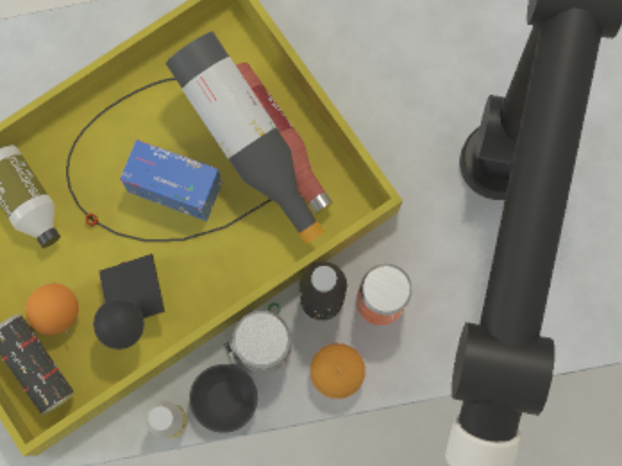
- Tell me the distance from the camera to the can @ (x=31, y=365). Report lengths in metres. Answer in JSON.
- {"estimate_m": 1.45}
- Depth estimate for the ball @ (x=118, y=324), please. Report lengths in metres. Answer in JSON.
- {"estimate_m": 1.41}
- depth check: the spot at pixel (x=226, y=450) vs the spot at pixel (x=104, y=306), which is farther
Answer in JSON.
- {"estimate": "spot at pixel (x=226, y=450)"}
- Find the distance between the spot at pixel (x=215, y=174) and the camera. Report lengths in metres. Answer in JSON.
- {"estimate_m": 1.49}
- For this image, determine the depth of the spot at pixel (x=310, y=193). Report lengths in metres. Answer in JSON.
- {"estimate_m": 1.51}
